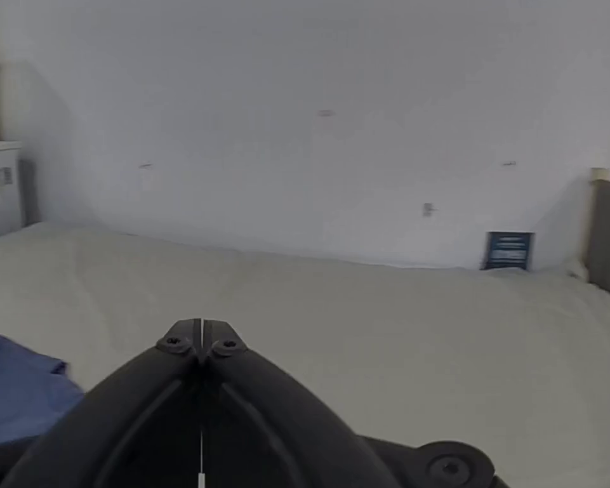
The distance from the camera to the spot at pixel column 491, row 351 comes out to 689 mm.
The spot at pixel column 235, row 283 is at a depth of 938 mm.
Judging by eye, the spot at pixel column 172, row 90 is 1111 mm from the camera.
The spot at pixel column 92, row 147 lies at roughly 1210 mm from the camera.
